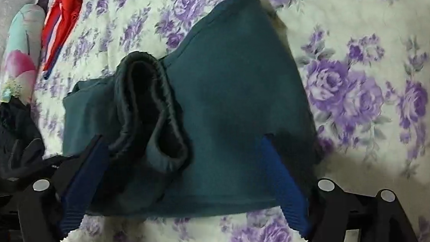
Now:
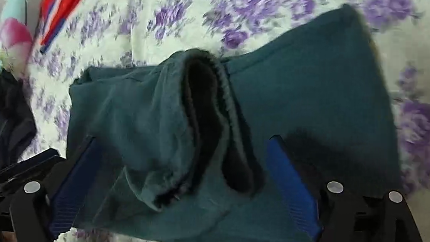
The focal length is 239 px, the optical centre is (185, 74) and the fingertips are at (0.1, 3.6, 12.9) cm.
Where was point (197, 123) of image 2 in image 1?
[136, 109]
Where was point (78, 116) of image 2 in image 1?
[69, 121]
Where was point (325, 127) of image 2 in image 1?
[235, 98]
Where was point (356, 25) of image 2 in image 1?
[253, 6]
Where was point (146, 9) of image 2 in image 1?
[117, 27]
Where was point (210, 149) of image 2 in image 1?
[150, 130]
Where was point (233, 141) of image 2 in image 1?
[168, 120]
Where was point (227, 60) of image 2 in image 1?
[165, 57]
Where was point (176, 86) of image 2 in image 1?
[119, 81]
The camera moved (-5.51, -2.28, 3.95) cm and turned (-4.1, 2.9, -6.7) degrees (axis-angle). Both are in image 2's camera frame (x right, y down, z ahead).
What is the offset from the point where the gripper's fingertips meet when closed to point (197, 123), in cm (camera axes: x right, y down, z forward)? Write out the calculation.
Match in image 1: (136, 109)
Lens distortion: small
With the camera's turn undone = (136, 109) rotated by (4.1, -2.9, 6.7) degrees = (121, 85)
Parallax in x = 121 − 197 = -76 px
Pixels from centre = 121 − 185 = -64 px
Depth = (focal length × move right − pixels from centre × move ahead) ÷ parallax = (239 × (-5.51) − (-64) × 3.95) ÷ (-76) = (-1316.89 − (-252.8)) ÷ (-76) = -1064.09 ÷ (-76) = 14.0 cm
Right of the camera = (x − centre x) × depth ÷ focal length = (197 − 185) × 14.0 ÷ 239 = 0.7 cm
Down from the camera = (y − centre y) × depth ÷ focal length = (123 − 74) × 14.0 ÷ 239 = 2.9 cm
Offset = (right, down, depth) − fingertips = (0.7, 2.9, 14.0) − (0.1, 3.6, 12.9) = (0.6, -0.7, 1.1) cm
If I closed now, would that point be between the fingertips? maybe
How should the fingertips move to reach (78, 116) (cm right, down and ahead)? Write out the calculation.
Match in image 1: (69, 121)
Lens distortion: too large to triangulate
Depth by eye ≈ 24.4 cm
Right of the camera ≈ -11.9 cm
Down from the camera ≈ 4.6 cm
Offset = (right, down, depth) − fingertips = (-11.9, 4.6, 24.4) − (0.1, 3.6, 12.9) = (-12.0, 1.0, 11.5) cm
If I closed now, would that point be between the fingertips? no
